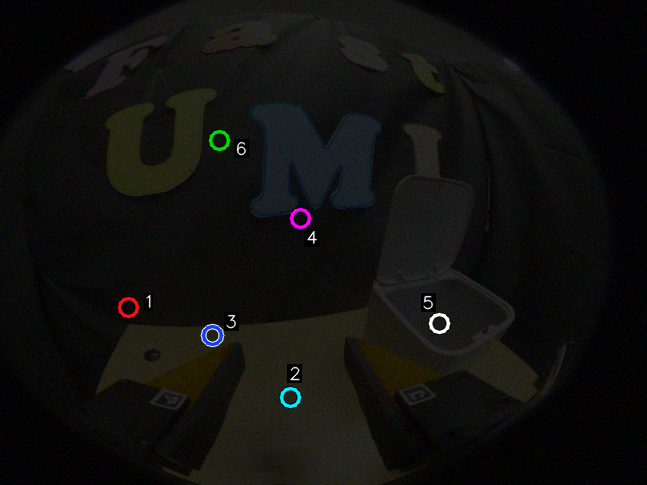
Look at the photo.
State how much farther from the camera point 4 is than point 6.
Approx. 13.3 cm.
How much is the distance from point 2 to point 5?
Approx. 38.2 cm.
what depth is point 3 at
Approx. 56.4 cm.
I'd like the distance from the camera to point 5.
Approx. 38.9 cm.
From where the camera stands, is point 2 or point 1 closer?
Point 2.
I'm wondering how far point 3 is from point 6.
Approx. 64.7 cm.
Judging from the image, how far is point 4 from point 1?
Approx. 65.7 cm.
